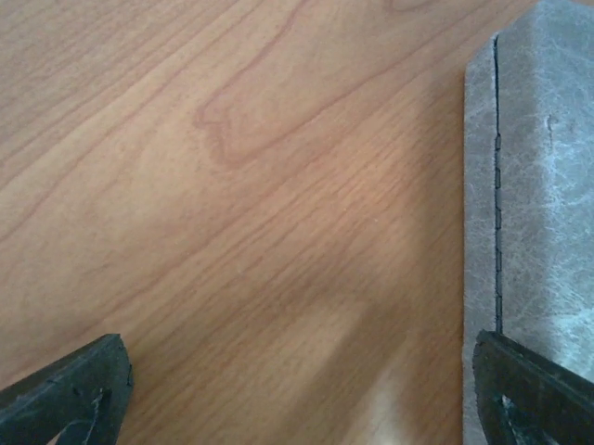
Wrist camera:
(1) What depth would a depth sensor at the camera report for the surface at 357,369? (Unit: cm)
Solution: 11.0 cm
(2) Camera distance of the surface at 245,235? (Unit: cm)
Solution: 11.1 cm
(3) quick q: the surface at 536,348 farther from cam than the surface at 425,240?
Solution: No
